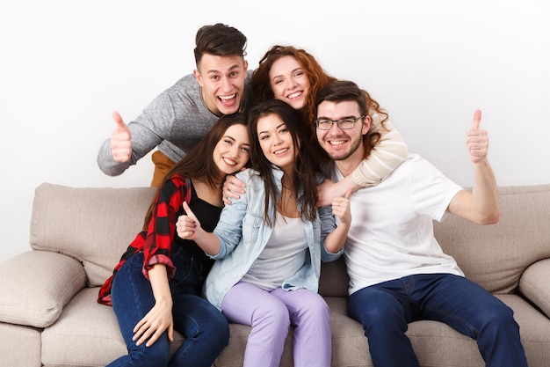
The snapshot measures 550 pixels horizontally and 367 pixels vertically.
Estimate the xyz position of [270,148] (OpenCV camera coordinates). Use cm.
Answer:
(-2, -13, 240)

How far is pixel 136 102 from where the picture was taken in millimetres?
3262

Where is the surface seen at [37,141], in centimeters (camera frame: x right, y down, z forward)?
(-118, -21, 331)

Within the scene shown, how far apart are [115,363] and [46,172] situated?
1485 millimetres

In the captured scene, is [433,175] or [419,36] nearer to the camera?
[433,175]

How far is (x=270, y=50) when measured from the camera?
272cm

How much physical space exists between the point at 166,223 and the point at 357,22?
1.46m

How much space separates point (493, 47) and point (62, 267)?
7.27 feet

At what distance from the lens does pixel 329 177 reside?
104 inches

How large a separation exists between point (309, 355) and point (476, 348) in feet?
1.90

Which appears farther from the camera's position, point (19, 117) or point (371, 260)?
point (19, 117)

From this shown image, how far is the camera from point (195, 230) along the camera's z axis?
2279mm

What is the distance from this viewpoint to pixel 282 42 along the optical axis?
10.4 ft

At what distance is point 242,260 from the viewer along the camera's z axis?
2438mm

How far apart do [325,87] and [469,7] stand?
44.6 inches

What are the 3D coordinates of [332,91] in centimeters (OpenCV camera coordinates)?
(21, -33, 245)

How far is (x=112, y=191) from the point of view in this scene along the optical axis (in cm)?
289

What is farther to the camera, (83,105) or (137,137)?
(83,105)

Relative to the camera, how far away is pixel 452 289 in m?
2.38

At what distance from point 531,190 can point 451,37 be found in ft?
2.74

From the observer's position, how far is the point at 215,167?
2.52m
